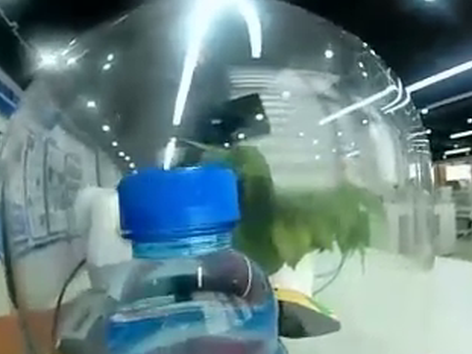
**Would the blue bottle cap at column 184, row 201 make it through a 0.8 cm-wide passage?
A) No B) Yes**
A

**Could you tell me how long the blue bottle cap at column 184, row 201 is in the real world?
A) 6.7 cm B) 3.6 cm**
B

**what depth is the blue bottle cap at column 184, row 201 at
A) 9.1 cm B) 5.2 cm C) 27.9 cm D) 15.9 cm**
A

